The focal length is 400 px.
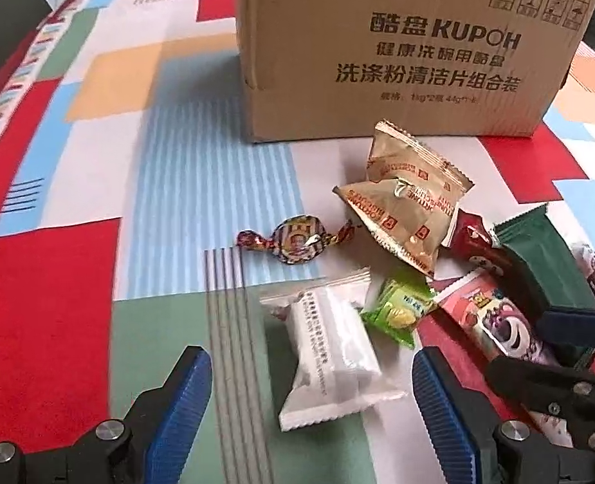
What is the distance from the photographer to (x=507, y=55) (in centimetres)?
21.1

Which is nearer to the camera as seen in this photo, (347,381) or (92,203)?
(347,381)

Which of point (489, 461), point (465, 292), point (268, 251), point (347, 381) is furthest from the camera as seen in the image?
point (268, 251)

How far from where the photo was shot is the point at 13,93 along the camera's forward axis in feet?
1.010

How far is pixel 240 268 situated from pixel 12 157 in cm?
22.1

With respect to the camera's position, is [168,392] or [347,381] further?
[347,381]

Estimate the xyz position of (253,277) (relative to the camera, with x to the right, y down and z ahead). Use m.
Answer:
(-0.022, 0.018, 0.197)

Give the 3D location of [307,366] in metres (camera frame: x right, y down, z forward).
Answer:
(0.004, 0.047, 0.144)

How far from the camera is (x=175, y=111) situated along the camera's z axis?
0.921ft

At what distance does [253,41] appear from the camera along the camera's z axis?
0.192 m

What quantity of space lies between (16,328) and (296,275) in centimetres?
15.7

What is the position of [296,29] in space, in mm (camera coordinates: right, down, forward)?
(-1, -113, 189)

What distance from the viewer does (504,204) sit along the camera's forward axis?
0.235 m

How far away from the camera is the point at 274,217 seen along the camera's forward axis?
22.0 centimetres

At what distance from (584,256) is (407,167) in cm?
12.6

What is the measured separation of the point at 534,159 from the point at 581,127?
11.7 centimetres

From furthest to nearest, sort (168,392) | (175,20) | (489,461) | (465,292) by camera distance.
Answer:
(175,20) → (465,292) → (168,392) → (489,461)

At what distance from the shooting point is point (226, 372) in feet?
0.548

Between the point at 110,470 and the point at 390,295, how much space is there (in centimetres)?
14.1

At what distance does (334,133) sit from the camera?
0.256 metres

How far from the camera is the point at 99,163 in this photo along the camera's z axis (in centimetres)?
24.6

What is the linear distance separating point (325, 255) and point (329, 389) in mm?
81

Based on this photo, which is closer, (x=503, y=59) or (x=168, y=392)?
(x=168, y=392)
